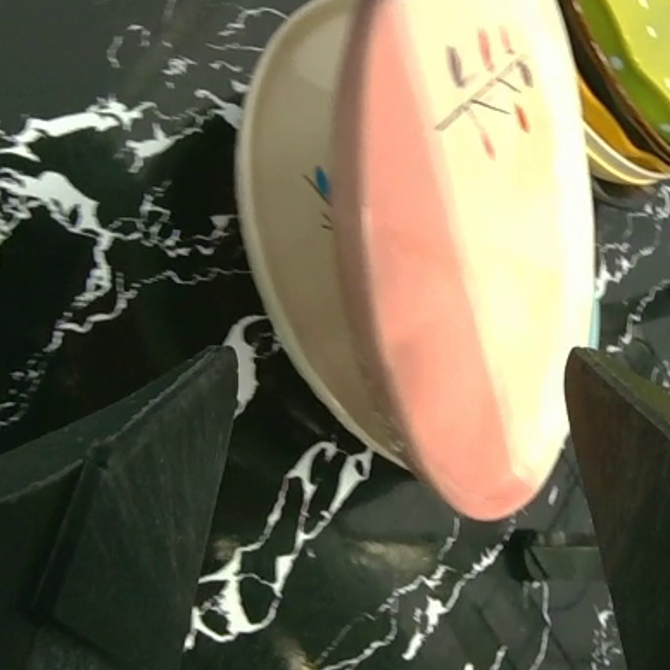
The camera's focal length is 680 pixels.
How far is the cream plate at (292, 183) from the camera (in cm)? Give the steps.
Physical size: about 14.4 cm
Edges: (290, 16), (332, 412)
Apparent size = sqrt((332 - 290)^2 + (412 - 16)^2) = 398 px
Distance from the camera = focal length * physical size / apparent size = 680 * 14.4 / 398 = 24.6 cm
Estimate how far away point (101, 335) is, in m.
0.215
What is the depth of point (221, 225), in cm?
25.5
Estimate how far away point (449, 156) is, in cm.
20.3
